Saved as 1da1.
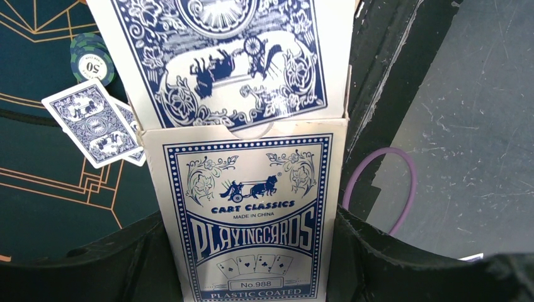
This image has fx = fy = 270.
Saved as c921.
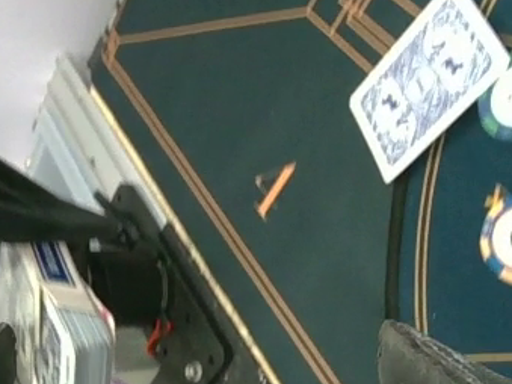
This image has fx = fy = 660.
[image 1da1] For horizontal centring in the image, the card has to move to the right.
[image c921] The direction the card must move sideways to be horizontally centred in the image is left.
